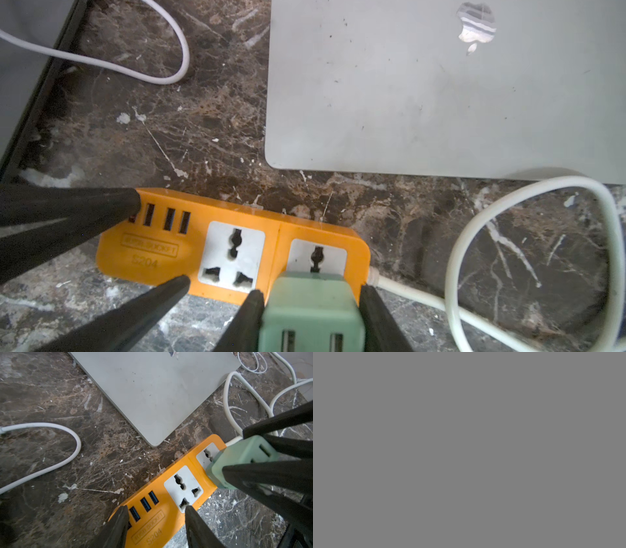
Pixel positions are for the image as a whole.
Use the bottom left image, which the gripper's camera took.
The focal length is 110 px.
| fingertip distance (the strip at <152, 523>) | 1.2 centimetres. |
